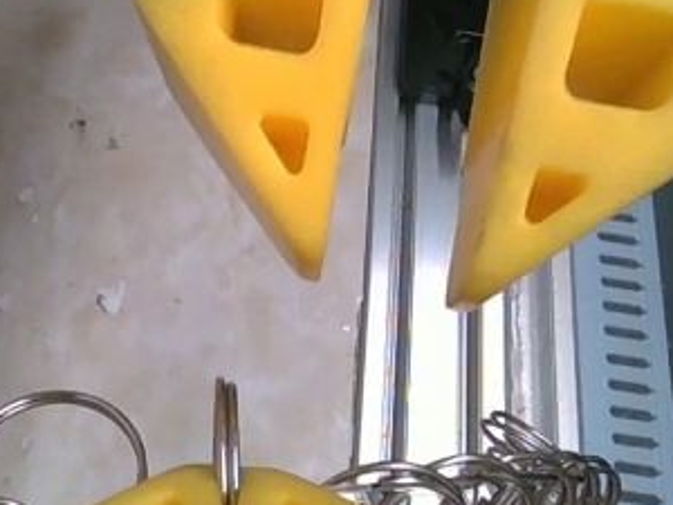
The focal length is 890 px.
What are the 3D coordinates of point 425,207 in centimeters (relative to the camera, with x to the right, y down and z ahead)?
(3.8, -2.0, 39.3)

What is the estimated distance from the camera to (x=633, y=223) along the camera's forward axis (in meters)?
0.411

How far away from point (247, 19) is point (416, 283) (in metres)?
0.286

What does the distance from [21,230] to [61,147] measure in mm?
42

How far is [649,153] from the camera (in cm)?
9.1

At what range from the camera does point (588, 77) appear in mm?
100

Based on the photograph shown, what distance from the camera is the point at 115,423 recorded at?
12.91 inches

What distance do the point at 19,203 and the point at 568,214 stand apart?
30.2 cm

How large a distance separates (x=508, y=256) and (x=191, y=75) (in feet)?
0.124

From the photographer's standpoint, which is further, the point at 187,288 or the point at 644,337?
the point at 644,337

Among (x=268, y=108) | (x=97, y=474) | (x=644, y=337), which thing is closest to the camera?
(x=268, y=108)

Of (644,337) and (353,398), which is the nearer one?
(353,398)

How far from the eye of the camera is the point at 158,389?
33.7cm

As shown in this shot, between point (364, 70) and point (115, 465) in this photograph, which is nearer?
point (115, 465)

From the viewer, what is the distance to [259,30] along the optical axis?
9.9cm

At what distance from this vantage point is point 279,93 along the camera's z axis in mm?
90

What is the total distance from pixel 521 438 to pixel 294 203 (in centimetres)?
28.9

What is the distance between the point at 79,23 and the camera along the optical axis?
39.1 cm

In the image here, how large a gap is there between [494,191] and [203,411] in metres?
0.263

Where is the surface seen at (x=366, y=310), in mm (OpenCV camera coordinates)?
(11, 23, 368)

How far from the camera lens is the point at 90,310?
13.46 inches

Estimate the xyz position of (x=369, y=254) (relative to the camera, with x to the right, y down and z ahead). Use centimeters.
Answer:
(1.3, 0.1, 37.9)

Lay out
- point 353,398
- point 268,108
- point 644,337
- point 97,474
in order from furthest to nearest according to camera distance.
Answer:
point 644,337 > point 353,398 > point 97,474 > point 268,108
